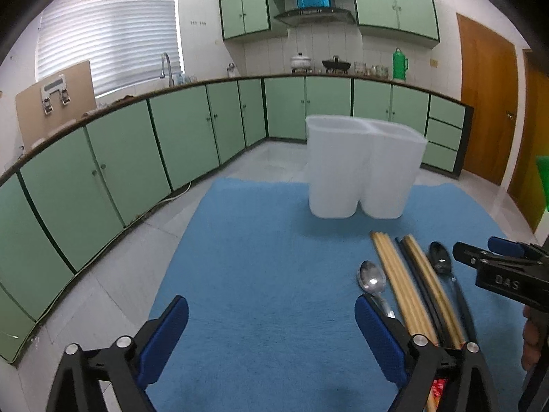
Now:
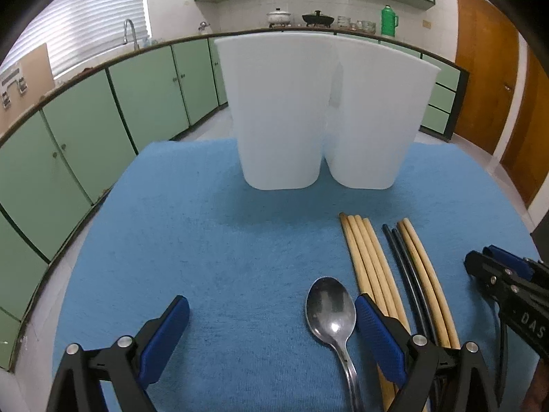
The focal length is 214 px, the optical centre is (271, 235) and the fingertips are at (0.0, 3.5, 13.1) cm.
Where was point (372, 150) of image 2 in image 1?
[387, 193]
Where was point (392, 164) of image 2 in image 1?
[399, 201]
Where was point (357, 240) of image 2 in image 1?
[383, 249]
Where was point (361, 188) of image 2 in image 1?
[381, 218]
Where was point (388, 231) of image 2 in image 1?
[400, 242]
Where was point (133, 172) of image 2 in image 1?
[214, 201]
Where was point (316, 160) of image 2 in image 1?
[355, 199]
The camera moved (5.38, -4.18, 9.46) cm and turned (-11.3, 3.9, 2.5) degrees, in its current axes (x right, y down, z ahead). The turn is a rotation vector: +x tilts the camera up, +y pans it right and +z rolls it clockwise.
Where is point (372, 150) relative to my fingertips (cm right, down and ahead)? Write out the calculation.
Match in image 1: (387, 193)
Lens distortion: too large to triangulate
Depth by eye ≈ 13.8 cm
Right of the camera ≈ 7.5 cm
Down from the camera ≈ -6.4 cm
From the fingertips = (right, down, depth) - fingertips = (7.5, -6.4, 13.8) - (0.0, 3.5, 13.1) = (7.5, -9.9, 0.7) cm
Between the fingers? no
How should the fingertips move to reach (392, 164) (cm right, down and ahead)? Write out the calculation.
Match in image 1: (399, 201)
Lens distortion: too large to triangulate
Depth by eye ≈ 15.0 cm
Right of the camera ≈ 10.1 cm
Down from the camera ≈ -5.9 cm
From the fingertips = (right, down, depth) - fingertips = (10.1, -5.9, 15.0) - (0.0, 3.5, 13.1) = (10.1, -9.4, 1.9) cm
Between the fingers? no
